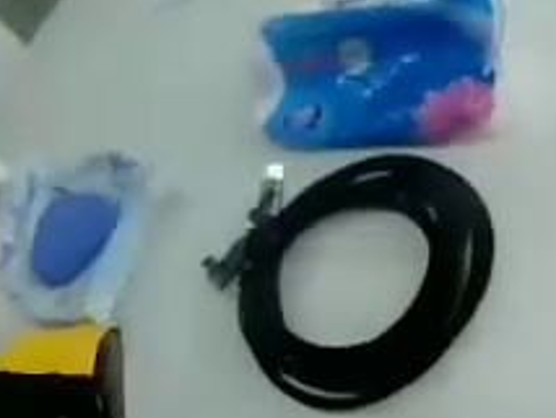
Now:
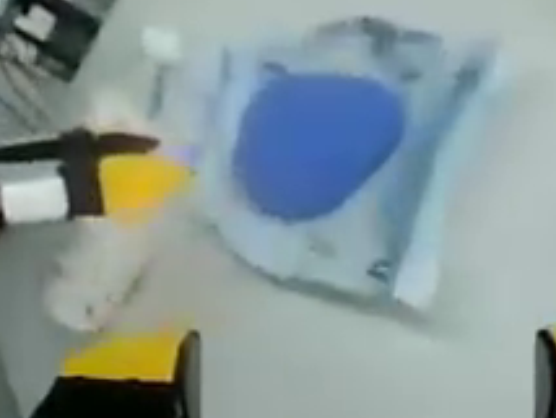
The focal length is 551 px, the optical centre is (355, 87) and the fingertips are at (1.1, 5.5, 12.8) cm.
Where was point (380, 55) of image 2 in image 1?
[113, 177]
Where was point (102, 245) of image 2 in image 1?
out of view
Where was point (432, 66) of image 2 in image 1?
[132, 182]
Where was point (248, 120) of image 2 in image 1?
[41, 225]
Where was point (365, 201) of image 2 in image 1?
[91, 273]
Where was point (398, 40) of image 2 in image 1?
[122, 166]
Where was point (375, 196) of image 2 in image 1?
[97, 269]
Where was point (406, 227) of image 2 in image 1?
[110, 288]
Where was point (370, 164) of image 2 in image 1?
[97, 249]
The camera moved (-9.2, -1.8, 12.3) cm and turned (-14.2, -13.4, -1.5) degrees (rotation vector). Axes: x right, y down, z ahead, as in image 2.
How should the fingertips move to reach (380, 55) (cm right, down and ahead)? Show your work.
In image 1: (113, 177)
Lens distortion: too large to triangulate
Estimated depth ≈ 26.8 cm
Right of the camera = (x − centre x) × depth ÷ focal length = (380 − 355) × 26.8 ÷ 551 = 1.2 cm
Down from the camera = (y − centre y) × depth ÷ focal length = (55 − 87) × 26.8 ÷ 551 = -1.6 cm
Offset = (right, down, depth) − fingertips = (1.2, -1.6, 26.8) − (1.1, 5.5, 12.8) = (0.1, -7.1, 14.0) cm
Would closing now pinch that exact spot? no
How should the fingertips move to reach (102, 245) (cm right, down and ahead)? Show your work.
In image 1: out of view, so can't triangulate
Estimated depth ≈ 28.7 cm
Right of the camera ≈ -14.8 cm
Down from the camera ≈ 9.2 cm
Offset = (right, down, depth) − fingertips = (-14.8, 9.2, 28.7) − (1.1, 5.5, 12.8) = (-15.9, 3.7, 15.9) cm
Would closing now pinch that exact spot? no
